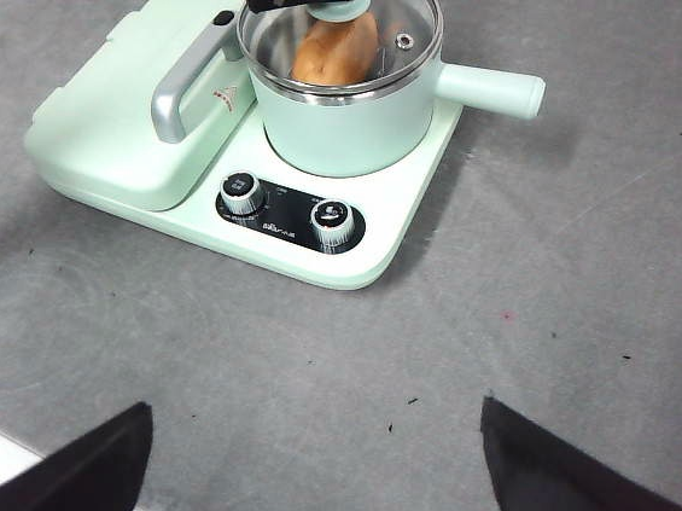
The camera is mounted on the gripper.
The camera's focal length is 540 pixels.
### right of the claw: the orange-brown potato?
yes

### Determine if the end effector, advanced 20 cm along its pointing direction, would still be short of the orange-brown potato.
yes

